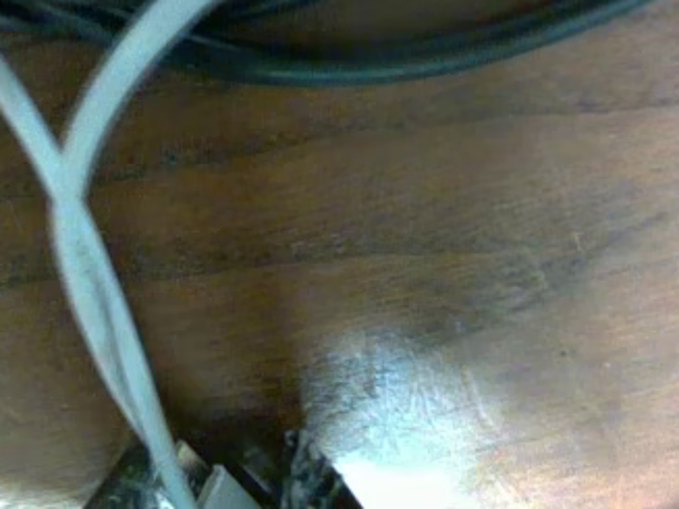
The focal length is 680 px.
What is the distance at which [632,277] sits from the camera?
0.317 feet

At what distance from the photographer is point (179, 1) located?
7.4 cm

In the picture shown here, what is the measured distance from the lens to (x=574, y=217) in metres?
0.093

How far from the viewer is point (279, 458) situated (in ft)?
0.310

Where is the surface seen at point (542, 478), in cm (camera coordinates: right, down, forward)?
(2.9, 3.2, 10.4)

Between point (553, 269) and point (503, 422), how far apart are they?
2.3 centimetres

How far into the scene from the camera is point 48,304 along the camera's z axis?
82 millimetres

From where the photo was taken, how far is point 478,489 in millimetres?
102

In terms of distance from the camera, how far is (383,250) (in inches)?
3.50

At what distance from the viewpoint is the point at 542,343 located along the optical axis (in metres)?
0.097

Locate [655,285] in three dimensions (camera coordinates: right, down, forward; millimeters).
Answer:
(40, 4, 98)

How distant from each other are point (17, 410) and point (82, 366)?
0.45 inches

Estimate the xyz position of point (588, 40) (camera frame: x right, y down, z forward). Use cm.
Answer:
(2.8, -2.5, 8.6)

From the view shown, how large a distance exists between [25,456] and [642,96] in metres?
0.092

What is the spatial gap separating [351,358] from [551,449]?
0.033 meters

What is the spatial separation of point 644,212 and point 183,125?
0.194 feet

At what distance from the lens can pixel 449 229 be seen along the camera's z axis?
9.0cm
